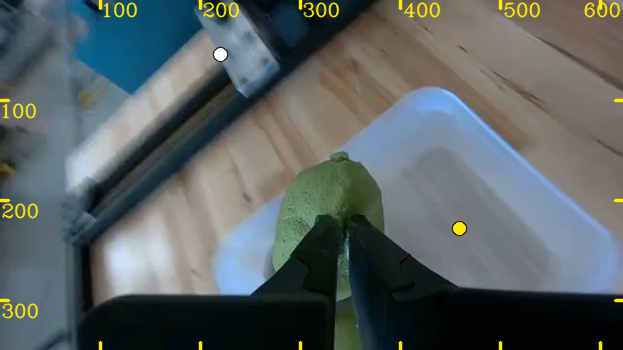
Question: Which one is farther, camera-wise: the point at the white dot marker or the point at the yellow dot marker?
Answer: the point at the white dot marker

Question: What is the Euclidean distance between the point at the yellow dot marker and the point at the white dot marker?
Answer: roughly 12 inches

